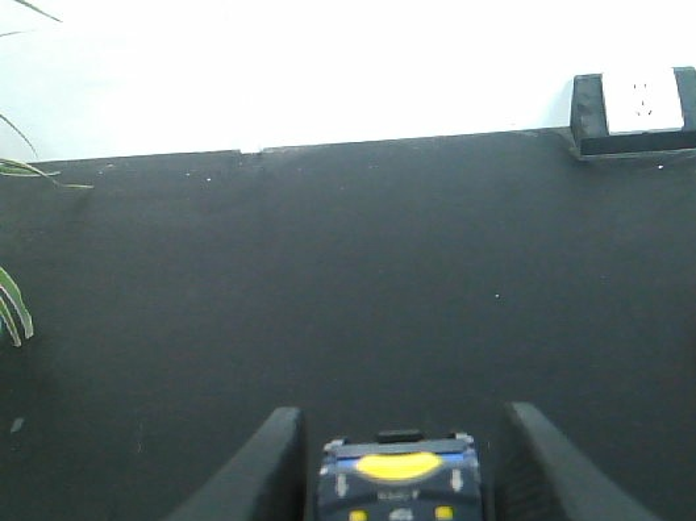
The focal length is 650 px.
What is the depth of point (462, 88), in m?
0.841
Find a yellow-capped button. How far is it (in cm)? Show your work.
Location: (378, 466)
Opposite edges: (357, 468), (440, 465)
Apparent span = √((440 - 357)² + (468 - 465)²) = 83 px
Physical span ≈ 1.3 cm
Depth = focal length × physical span / apparent span = 650 × 1.3 / 83 = 10.2 cm
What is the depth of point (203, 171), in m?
0.855
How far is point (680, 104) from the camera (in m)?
0.781
